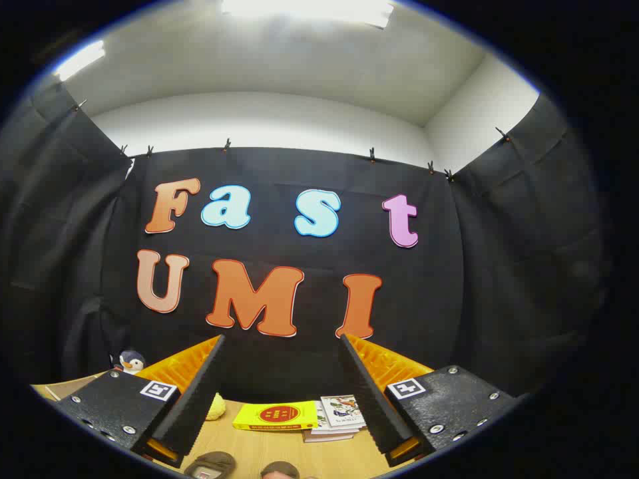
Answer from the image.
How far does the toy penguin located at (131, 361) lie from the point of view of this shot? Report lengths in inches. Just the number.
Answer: 16.6
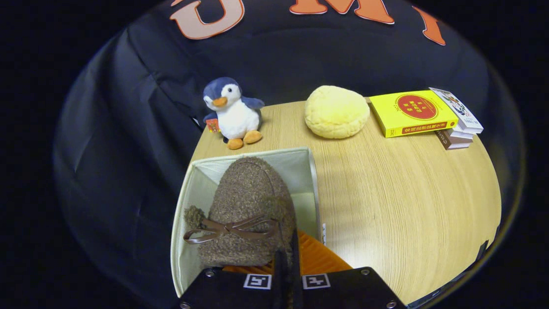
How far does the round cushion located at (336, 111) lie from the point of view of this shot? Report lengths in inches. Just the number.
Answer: 13.2
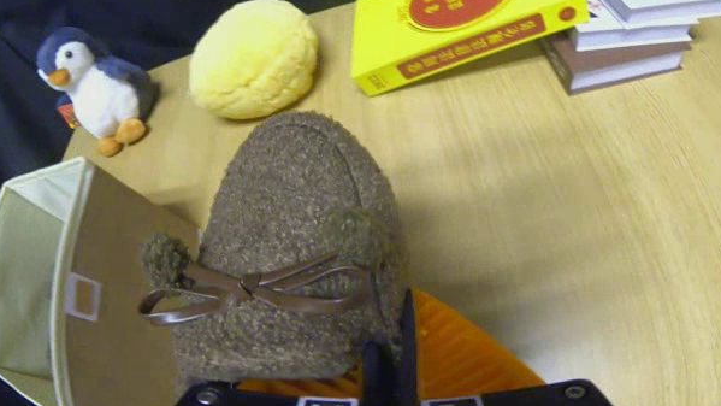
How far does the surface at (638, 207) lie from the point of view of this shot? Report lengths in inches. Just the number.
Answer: 11.4
